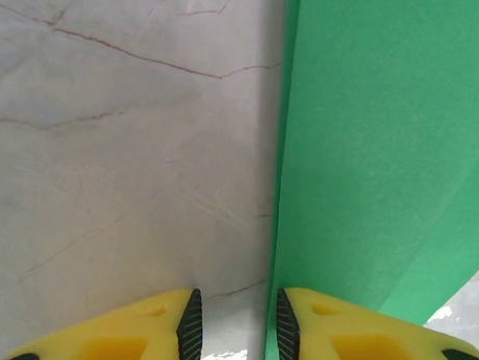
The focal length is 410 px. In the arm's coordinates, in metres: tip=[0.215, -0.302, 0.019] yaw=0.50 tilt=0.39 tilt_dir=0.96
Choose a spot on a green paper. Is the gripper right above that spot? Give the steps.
Green paper: at (433, 15)
Going straight down, the gripper lands at: (233, 300)
Offset right in the image ≈ 0.038 m
Offset up in the image ≈ 0.063 m
Image right, in the arm's axes = (cos(yaw), sin(yaw)) = (cos(0.50), sin(0.50)) = (0.878, 0.479)
Image up, in the arm's axes = (-sin(yaw), cos(yaw)) = (-0.479, 0.878)
Move = offset right × image right + offset up × image up = 0.038 × (0.878, 0.479) + 0.063 × (-0.479, 0.878) = (0.003, 0.074) m
New position = tip + move = (0.215, -0.302) + (0.003, 0.074) = (0.218, -0.228) m
Distance to move = √(0.003² + 0.074²) = 0.074 m
Lined up (within 0.02 m)? 0.074 ≥ 0.02, so no
